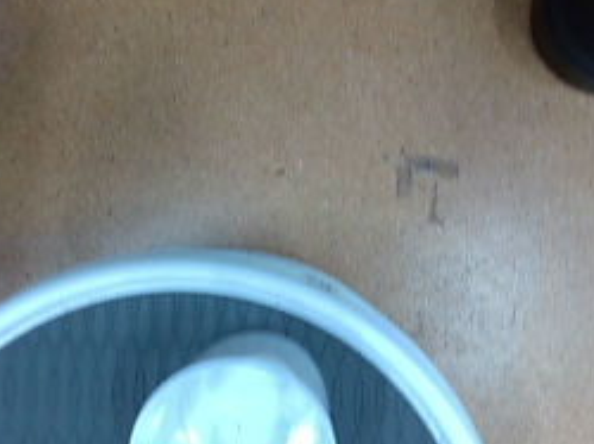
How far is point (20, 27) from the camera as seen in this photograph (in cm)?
52.6

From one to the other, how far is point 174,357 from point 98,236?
8.05 inches

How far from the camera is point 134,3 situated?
1.719 ft

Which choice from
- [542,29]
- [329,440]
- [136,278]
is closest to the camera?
[329,440]

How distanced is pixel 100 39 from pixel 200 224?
0.493 feet

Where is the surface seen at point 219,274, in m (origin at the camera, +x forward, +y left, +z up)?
(0.329, 0.035, -0.024)

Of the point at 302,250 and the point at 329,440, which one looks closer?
the point at 329,440

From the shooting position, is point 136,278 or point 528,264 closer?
point 136,278

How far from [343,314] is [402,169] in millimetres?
211

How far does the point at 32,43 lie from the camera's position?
0.525 m

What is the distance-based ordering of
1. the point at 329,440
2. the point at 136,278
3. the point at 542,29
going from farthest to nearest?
the point at 542,29 > the point at 136,278 > the point at 329,440

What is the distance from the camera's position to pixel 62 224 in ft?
1.701

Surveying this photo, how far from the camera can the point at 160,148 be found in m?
0.519

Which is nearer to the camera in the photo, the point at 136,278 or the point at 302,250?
the point at 136,278

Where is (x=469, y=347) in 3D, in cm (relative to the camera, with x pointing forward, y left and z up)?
(50.6, -12.0, -8.8)

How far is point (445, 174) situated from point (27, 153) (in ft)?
0.971

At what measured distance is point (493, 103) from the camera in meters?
0.513

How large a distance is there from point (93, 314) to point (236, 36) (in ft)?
0.845

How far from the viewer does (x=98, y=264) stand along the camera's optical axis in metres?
0.333

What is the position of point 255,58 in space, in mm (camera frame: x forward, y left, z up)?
(520, 30, 117)

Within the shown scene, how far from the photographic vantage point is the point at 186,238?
51.6 cm

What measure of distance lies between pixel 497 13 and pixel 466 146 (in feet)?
0.320

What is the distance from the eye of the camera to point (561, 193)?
1.671ft
